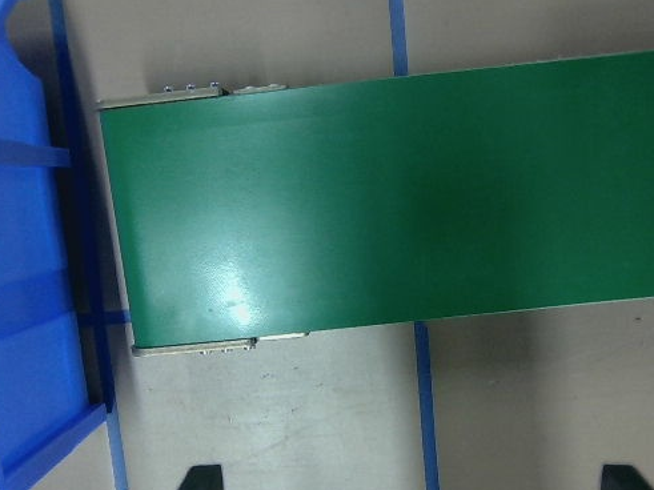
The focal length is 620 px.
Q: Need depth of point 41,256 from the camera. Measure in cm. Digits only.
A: 43
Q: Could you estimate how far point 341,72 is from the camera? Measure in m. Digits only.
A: 0.44
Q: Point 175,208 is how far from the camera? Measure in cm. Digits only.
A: 39
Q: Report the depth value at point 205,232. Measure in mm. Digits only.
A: 390
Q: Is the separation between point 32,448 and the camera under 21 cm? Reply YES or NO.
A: NO
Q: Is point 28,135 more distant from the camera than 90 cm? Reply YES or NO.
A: NO
